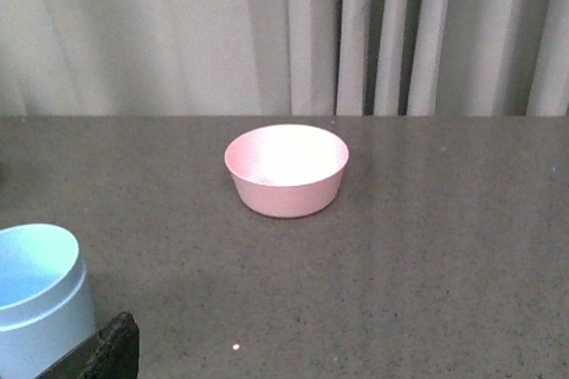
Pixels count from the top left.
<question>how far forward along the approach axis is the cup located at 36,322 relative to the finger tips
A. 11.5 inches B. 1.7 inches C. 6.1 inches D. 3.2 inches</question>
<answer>C.</answer>
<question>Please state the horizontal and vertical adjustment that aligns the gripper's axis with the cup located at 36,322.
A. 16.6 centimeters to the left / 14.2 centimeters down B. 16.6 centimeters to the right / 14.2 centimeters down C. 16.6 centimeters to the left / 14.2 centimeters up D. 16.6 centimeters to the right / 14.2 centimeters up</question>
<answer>A.</answer>
